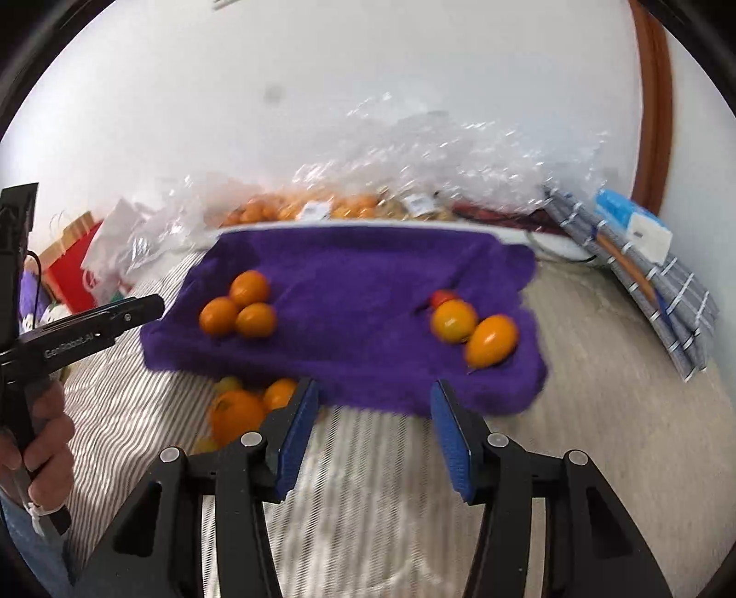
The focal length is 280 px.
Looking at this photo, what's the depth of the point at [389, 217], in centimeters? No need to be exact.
Somewhere near 37 cm.

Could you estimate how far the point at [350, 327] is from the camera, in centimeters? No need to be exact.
The camera is 25 cm from the point at [350, 327].

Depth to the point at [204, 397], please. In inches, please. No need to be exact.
Looks like 8 in.

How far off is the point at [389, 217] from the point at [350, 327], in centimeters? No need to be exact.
Around 19 cm.

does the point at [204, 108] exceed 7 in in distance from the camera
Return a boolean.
True

